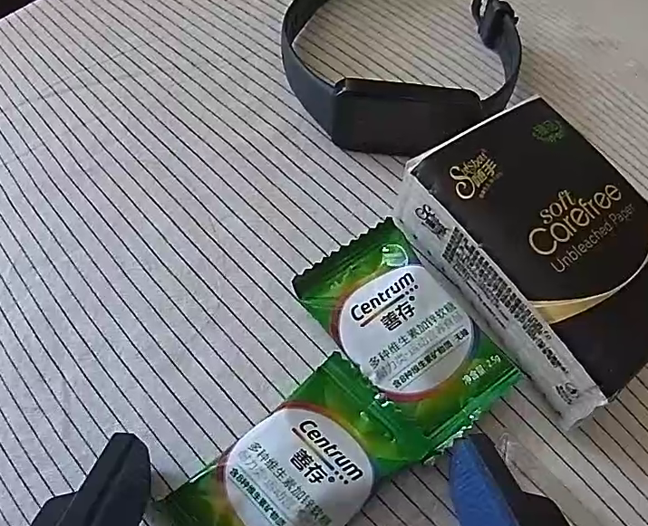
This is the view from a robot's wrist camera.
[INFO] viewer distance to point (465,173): 0.13 meters
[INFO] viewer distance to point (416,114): 0.15 meters
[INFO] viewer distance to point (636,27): 0.22 meters
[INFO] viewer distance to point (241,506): 0.11 meters
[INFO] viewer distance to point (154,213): 0.15 meters
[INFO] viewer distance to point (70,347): 0.13 meters
